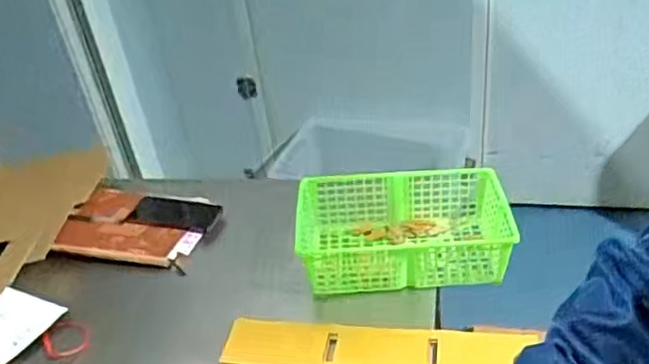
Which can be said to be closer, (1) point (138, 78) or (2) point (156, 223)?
(2) point (156, 223)

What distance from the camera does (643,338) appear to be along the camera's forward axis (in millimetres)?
351

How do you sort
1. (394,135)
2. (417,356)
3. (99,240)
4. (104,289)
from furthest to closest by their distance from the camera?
(394,135)
(99,240)
(104,289)
(417,356)

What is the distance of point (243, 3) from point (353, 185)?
2.755 feet

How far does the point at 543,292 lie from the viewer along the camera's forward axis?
2066 mm

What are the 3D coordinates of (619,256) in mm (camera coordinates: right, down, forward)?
(203, 50, 398)

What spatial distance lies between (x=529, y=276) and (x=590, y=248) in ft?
0.765

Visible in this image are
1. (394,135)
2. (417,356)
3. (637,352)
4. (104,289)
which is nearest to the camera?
(637,352)

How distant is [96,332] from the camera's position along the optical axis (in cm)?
94.2

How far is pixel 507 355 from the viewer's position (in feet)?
2.588

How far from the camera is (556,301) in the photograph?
2.075 metres

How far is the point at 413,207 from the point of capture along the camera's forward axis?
3.532 ft

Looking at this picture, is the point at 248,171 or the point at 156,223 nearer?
the point at 156,223

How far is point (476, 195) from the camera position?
1.052m

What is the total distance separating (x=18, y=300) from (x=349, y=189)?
0.541 m

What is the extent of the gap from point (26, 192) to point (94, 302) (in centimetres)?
40.8

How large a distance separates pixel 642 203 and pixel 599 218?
0.809ft

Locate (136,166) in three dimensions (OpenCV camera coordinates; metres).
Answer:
(-0.657, -0.049, 2.305)

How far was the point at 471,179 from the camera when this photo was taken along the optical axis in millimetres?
1039

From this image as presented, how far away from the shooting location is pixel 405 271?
2.982 feet

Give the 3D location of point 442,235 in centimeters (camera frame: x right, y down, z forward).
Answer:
(19.9, 8.9, 101.1)

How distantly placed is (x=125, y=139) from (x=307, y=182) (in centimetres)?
138.1

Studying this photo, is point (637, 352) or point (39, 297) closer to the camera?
point (637, 352)
